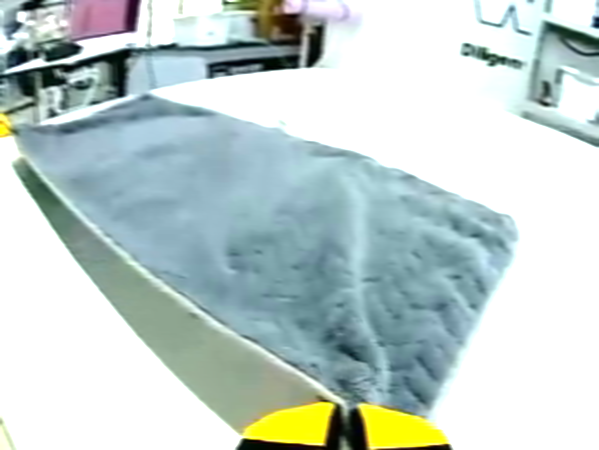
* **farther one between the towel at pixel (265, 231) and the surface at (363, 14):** the surface at (363, 14)
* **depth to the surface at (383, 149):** 0.47m
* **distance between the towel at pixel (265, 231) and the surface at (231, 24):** 2.67m
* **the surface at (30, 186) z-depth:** 0.36m
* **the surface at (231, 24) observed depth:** 2.42m
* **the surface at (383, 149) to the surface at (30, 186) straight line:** 0.46m
